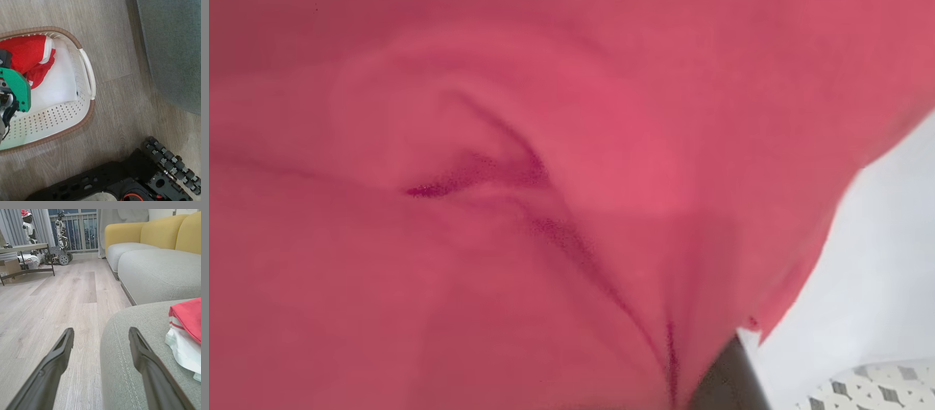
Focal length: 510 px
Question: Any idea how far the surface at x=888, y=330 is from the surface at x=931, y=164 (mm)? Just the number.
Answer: 74

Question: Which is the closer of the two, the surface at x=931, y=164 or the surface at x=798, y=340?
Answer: surface at x=931, y=164

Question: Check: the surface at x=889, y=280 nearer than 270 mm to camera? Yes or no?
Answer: Yes

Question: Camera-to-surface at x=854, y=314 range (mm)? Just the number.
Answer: 182

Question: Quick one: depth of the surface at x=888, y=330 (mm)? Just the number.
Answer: 187

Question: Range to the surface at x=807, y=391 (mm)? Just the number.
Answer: 199

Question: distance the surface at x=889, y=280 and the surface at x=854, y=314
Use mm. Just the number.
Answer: 19

